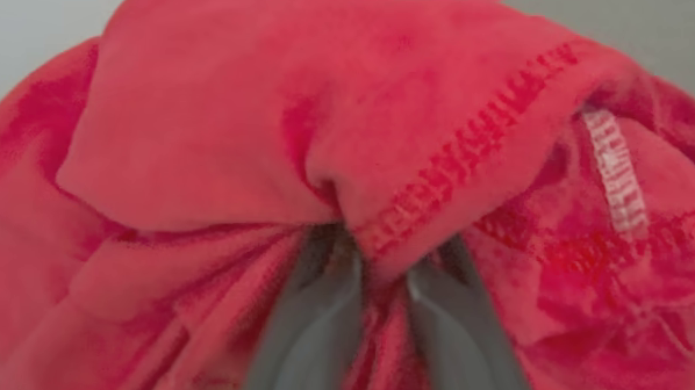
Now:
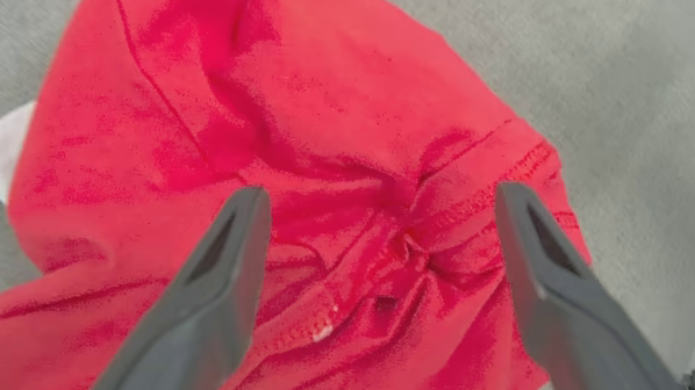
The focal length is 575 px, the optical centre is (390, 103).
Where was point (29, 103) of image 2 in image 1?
hidden
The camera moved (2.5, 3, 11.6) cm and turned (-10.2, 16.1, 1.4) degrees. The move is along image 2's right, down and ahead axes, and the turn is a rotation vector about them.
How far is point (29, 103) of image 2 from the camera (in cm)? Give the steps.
Same point in image 1: hidden, so can't triangulate
Depth by eye: about 23.9 cm
